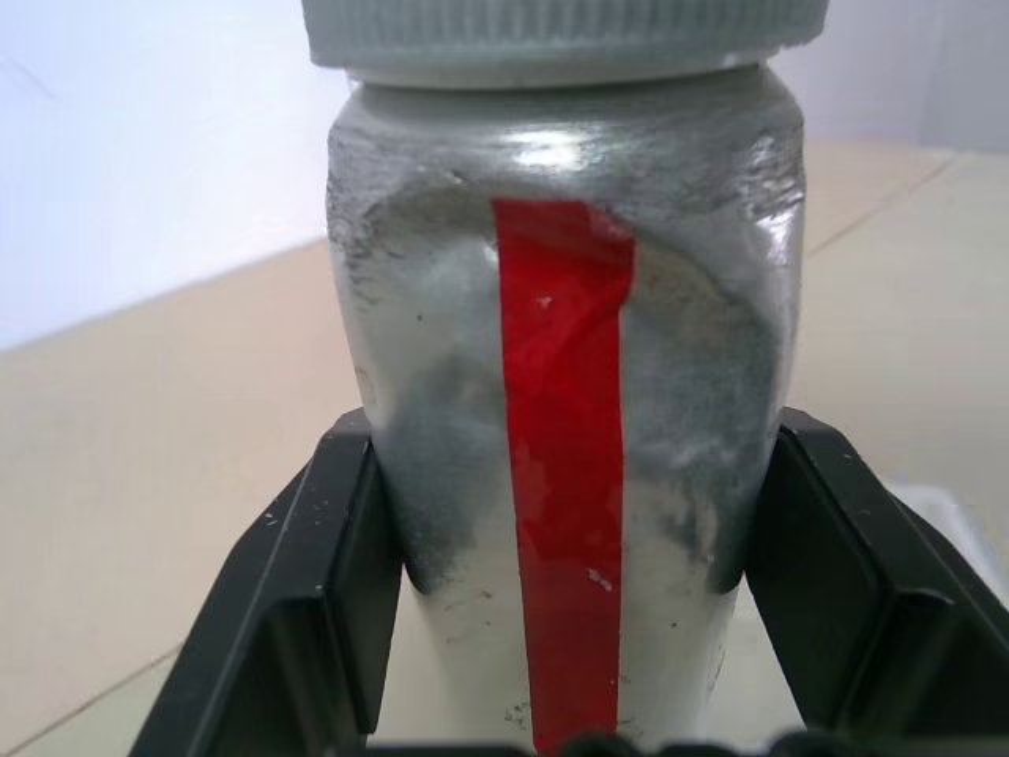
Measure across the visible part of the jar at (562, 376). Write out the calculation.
Real size ≈ 4.6 cm
Endpoints: (357, 376), (787, 376)
Size in pixels = 787 − 357 = 430 px
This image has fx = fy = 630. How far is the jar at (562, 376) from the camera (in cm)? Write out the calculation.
Distance = focal length × real size ÷ size in pixels = 630 × 4.6 ÷ 430 = 6.7 cm
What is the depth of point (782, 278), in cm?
6.1
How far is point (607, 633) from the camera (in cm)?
7.5
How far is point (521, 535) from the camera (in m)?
0.07
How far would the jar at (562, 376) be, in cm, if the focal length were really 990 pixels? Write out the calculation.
Distance = focal length × real size ÷ size in pixels = 990 × 4.6 ÷ 430 = 10.6 cm
